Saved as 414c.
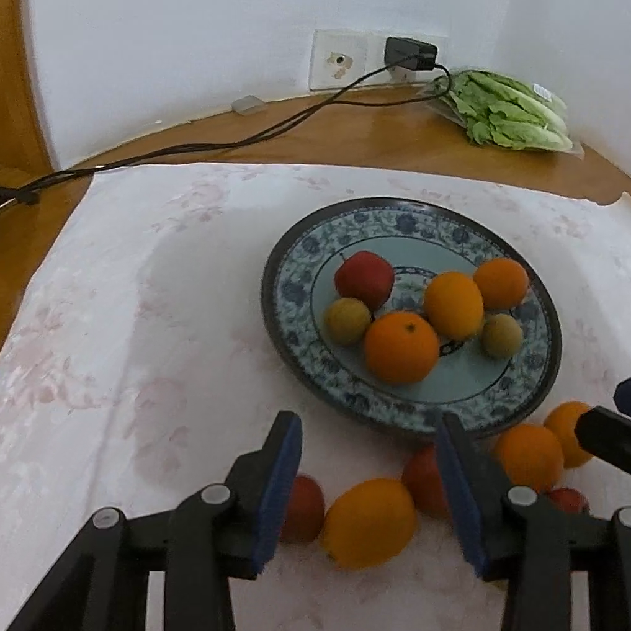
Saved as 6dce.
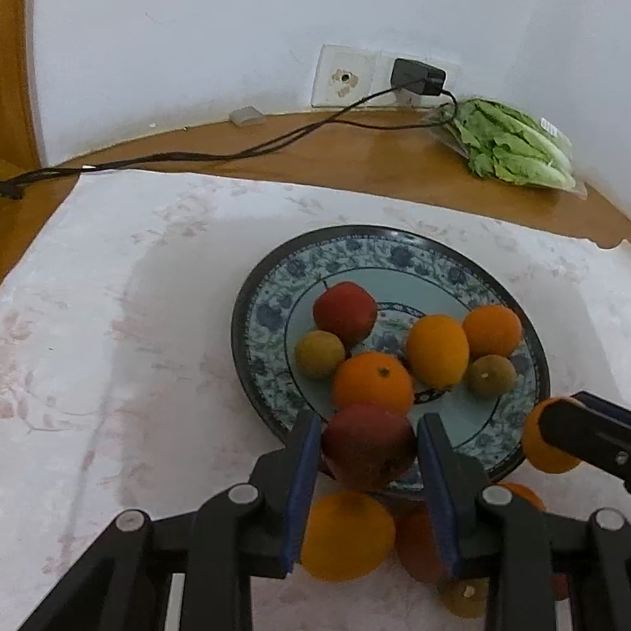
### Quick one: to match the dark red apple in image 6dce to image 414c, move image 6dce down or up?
up

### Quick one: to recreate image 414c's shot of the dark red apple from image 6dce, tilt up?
no

